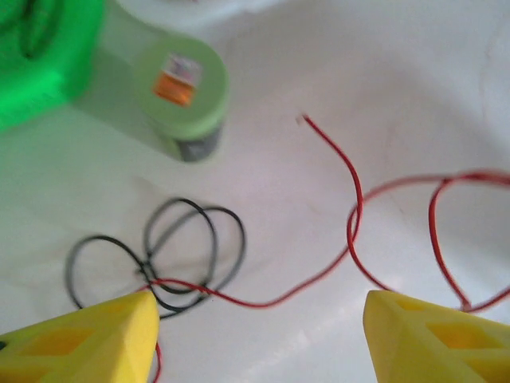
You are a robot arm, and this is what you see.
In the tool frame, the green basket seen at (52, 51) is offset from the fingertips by 0.108 metres left, 0.067 metres up and 0.107 metres forward.
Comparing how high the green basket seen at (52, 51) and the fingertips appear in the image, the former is higher.
